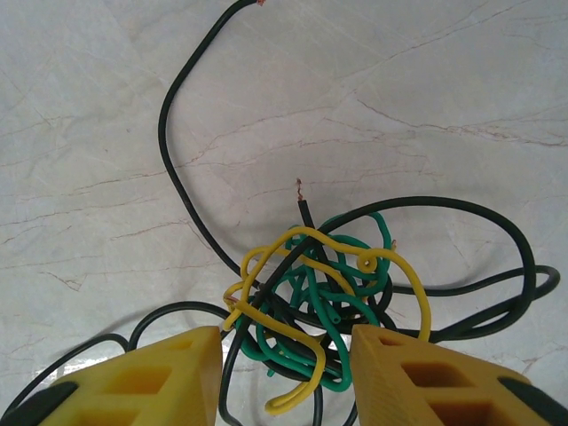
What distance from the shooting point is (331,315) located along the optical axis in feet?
0.39

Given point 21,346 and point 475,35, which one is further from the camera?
point 21,346

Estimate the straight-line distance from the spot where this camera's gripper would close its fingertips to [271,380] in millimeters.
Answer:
93

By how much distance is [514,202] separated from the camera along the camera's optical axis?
0.16 m

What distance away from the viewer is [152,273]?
16.8 cm

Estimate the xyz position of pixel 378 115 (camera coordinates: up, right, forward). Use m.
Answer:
(0.044, 0.045, 0.157)

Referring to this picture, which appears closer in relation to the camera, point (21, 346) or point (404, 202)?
point (404, 202)

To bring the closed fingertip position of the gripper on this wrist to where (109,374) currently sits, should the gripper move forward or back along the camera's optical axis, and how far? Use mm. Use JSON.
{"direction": "back", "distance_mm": 25}

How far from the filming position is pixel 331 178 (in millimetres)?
161

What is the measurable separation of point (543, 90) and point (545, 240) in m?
0.07

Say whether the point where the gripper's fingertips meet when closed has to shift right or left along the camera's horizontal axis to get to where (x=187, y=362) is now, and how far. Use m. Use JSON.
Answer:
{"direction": "left", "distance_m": 0.021}

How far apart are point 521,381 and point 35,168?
195mm

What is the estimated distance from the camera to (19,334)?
0.17m

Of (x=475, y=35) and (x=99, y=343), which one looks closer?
(x=475, y=35)

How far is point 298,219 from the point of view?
163mm

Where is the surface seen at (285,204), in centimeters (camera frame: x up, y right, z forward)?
(0.4, 0.3, 16.3)

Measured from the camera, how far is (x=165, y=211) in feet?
0.54

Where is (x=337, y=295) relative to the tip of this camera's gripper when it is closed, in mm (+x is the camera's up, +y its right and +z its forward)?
(7, 18, 27)

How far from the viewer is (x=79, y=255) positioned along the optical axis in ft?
0.55

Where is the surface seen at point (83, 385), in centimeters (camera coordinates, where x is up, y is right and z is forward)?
(-3.2, -3.6, 6.4)

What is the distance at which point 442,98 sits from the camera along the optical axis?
156 mm

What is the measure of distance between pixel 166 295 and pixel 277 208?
0.07m

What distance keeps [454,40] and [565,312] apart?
138 millimetres

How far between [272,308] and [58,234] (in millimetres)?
114
